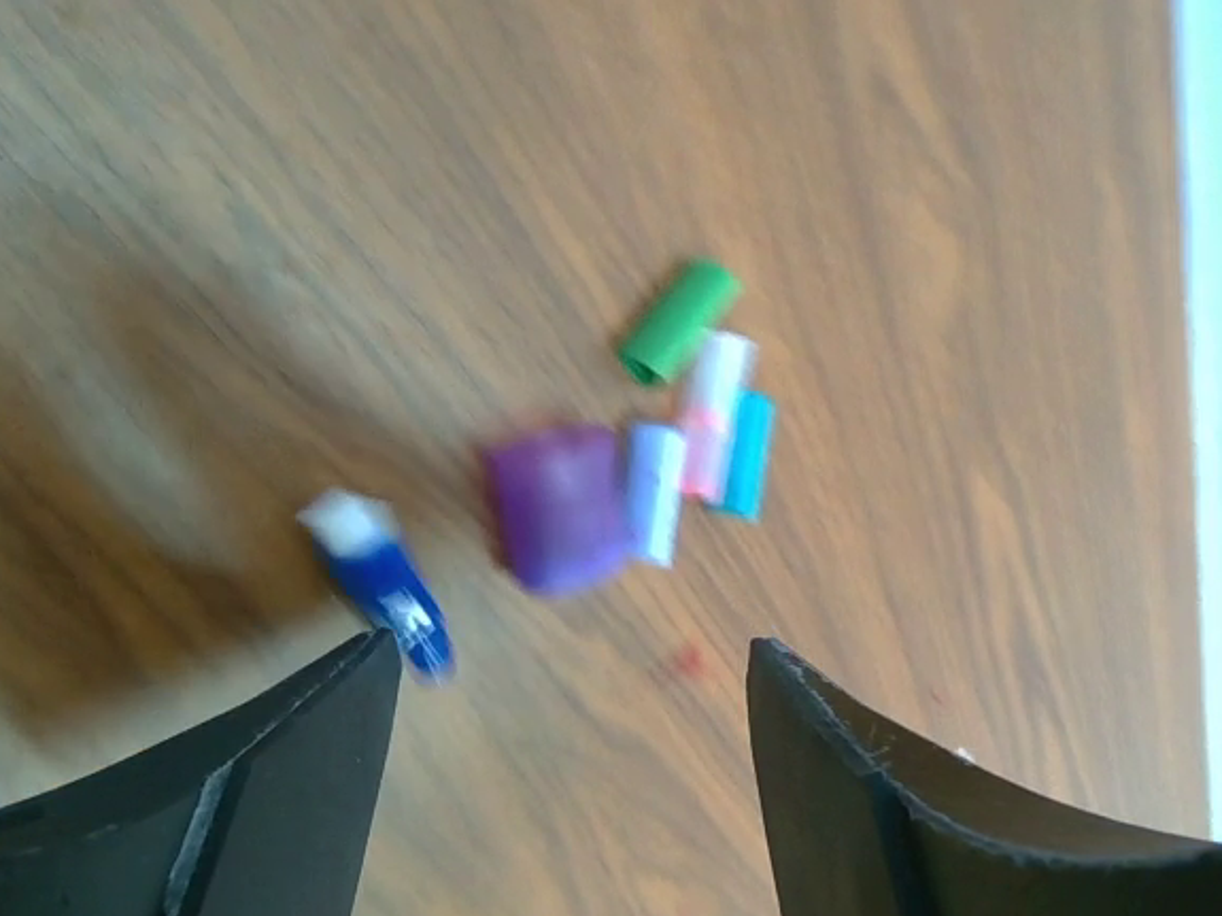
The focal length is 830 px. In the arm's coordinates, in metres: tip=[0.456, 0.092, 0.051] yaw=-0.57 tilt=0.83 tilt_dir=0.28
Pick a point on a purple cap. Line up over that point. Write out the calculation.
Purple cap: pixel (555, 483)
Spot straight below the gripper: (473, 595)
Offset right in the picture ≈ 0.012 m
Offset up in the picture ≈ 0.026 m
Picture right, in the arm's axes = (cos(yaw), sin(yaw)) = (cos(-0.57), sin(-0.57)) = (0.842, -0.540)
Picture up, in the arm's axes = (-sin(yaw), cos(yaw)) = (0.540, 0.842)
Move = offset right · picture right + offset up · picture up = 0.012 · (0.842, -0.540) + 0.026 · (0.540, 0.842) = (0.024, 0.015) m
Target = tip + move = (0.456, 0.092) + (0.024, 0.015) = (0.480, 0.107) m
Distance to move = √(0.024² + 0.015²) = 0.028 m
Lined up before moving (within 0.02 m)? 0.028 ≥ 0.02, so no
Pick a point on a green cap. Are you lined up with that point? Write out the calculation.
Green cap: pixel (659, 349)
Spot straight below the gripper: (473, 595)
Offset right in the picture ≈ 0.040 m
Offset up in the picture ≈ 0.051 m
Picture right, in the arm's axes = (cos(yaw), sin(yaw)) = (cos(-0.57), sin(-0.57)) = (0.842, -0.540)
Picture up, in the arm's axes = (-sin(yaw), cos(yaw)) = (0.540, 0.842)
Move = offset right · picture right + offset up · picture up = 0.040 · (0.842, -0.540) + 0.051 · (0.540, 0.842) = (0.061, 0.021) m
Target = tip + move = (0.456, 0.092) + (0.061, 0.021) = (0.517, 0.113) m
Distance to move = √(0.061² + 0.021²) = 0.065 m
Lined up (within 0.02 m)? 0.065 ≥ 0.02, so no
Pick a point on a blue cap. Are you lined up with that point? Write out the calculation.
Blue cap: pixel (755, 426)
Spot straight below the gripper: (473, 595)
Offset right in the picture ≈ 0.070 m
Offset up in the picture ≈ 0.032 m
Picture right, in the arm's axes = (cos(yaw), sin(yaw)) = (cos(-0.57), sin(-0.57)) = (0.842, -0.540)
Picture up, in the arm's axes = (-sin(yaw), cos(yaw)) = (0.540, 0.842)
Move = offset right · picture right + offset up · picture up = 0.070 · (0.842, -0.540) + 0.032 · (0.540, 0.842) = (0.076, -0.011) m
Target = tip + move = (0.456, 0.092) + (0.076, -0.011) = (0.532, 0.081) m
Distance to move = √(0.076² + (-0.011)²) = 0.077 m
Lined up (within 0.02 m)? 0.077 ≥ 0.02, so no
